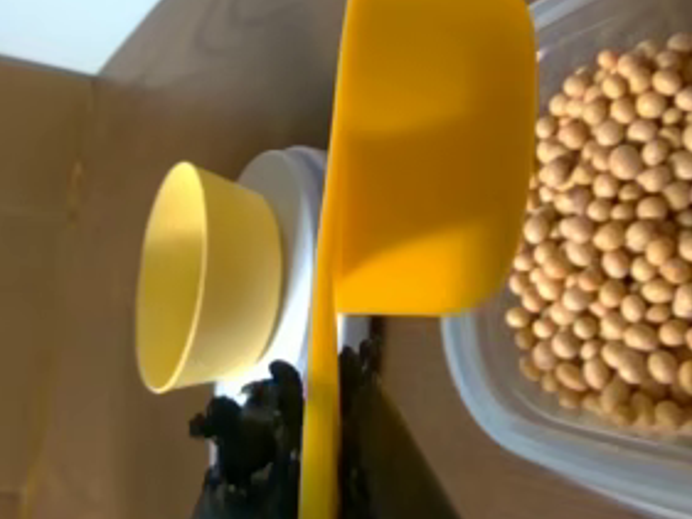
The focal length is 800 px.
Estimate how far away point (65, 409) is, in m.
0.974
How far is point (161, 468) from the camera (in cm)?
62.7
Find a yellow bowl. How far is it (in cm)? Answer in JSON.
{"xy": [208, 308], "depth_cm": 36.6}
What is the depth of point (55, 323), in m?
1.123
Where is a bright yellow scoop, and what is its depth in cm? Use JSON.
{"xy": [437, 75], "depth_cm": 11.2}
